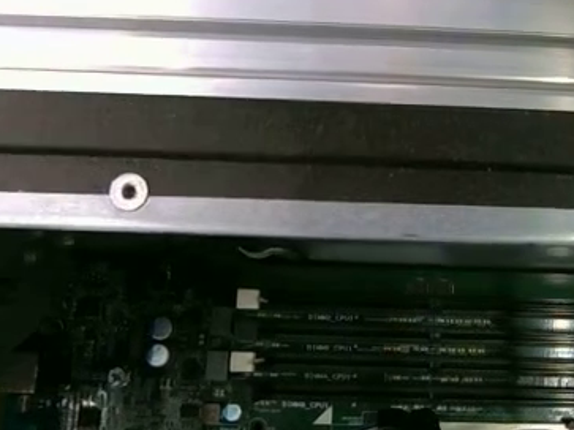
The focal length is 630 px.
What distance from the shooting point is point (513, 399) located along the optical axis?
215 mm

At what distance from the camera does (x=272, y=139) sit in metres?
0.084

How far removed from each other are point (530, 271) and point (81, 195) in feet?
0.581

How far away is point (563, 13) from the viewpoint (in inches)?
10.37

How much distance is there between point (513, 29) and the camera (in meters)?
0.265

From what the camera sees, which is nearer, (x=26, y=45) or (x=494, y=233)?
(x=494, y=233)

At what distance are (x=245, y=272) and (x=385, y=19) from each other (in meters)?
0.127

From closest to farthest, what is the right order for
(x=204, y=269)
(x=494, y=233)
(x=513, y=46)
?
(x=494, y=233)
(x=204, y=269)
(x=513, y=46)

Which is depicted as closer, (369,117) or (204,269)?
(369,117)

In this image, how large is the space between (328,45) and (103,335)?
0.148 meters

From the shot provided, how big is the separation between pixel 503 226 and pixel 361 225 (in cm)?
1.9

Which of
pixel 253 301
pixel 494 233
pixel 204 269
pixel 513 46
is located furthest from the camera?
pixel 513 46

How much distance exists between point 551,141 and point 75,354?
19.7 cm

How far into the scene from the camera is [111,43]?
27.8 centimetres

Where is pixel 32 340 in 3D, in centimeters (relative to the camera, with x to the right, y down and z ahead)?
(-8.1, 4.0, 21.4)

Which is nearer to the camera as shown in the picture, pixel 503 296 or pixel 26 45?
pixel 503 296

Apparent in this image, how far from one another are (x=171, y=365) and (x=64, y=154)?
155mm

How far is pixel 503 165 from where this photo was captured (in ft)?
0.266

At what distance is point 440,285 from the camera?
0.225m

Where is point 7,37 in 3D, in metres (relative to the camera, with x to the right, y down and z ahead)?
(-0.120, -0.077, 0.282)

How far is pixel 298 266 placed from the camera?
0.759 ft

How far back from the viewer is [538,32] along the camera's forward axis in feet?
0.864

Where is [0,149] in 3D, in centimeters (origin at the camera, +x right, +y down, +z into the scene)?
(-3.8, -0.9, 8.7)
